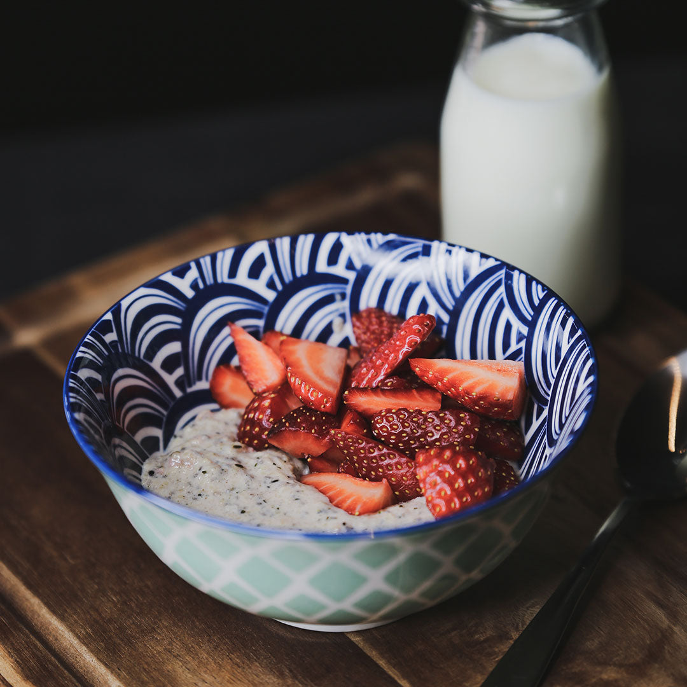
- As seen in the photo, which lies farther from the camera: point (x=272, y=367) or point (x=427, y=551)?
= point (x=272, y=367)
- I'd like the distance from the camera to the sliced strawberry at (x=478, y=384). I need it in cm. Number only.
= 43.0
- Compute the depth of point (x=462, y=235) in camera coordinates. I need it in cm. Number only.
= 52.0
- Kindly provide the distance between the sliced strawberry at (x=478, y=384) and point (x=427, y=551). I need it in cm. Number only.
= 7.3
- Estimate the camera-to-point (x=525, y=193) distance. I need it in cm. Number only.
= 49.4
